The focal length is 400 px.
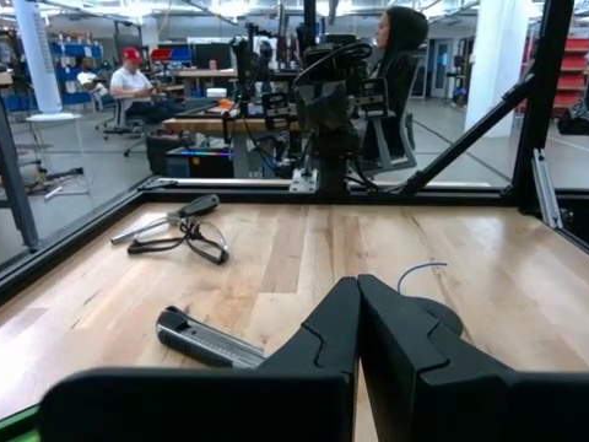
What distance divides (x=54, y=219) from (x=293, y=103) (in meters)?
2.975

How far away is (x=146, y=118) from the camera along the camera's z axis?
4.988m

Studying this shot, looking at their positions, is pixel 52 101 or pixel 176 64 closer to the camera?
pixel 52 101

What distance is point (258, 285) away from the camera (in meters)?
0.475

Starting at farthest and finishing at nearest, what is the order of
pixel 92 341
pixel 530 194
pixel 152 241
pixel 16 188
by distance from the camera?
pixel 16 188 → pixel 530 194 → pixel 152 241 → pixel 92 341

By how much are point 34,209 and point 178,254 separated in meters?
3.236

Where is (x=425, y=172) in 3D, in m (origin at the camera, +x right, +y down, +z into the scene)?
(0.245, -0.090, 0.728)

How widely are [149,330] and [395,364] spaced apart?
373mm

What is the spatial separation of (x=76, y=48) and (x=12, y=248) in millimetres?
3436

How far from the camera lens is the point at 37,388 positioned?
1.084ft

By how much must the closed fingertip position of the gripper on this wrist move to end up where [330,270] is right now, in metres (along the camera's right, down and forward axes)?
(0.029, 0.043, 0.395)

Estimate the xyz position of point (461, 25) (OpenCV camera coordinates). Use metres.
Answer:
(2.025, -2.364, 4.656)

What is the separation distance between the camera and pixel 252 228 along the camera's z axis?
2.098 ft

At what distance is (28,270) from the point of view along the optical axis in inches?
19.71

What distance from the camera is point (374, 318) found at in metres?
0.082

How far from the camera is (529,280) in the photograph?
1.527 feet

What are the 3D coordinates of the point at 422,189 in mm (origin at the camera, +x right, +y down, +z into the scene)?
(251, -61, 761)

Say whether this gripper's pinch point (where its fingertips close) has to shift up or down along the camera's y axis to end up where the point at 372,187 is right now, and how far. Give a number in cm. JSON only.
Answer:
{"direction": "up", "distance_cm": 8.5}

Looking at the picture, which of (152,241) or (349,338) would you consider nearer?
(349,338)

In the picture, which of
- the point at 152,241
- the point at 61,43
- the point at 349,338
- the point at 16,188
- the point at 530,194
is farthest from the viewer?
the point at 61,43

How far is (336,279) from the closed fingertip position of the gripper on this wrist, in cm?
37.9

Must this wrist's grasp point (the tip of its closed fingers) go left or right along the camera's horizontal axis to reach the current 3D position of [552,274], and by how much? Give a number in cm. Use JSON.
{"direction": "right", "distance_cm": 30.9}

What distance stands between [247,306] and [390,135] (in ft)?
5.669

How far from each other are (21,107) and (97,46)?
69.19 inches

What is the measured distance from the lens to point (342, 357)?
0.204 feet

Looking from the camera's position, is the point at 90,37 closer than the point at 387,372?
No

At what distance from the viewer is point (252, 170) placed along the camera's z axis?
2.442 m
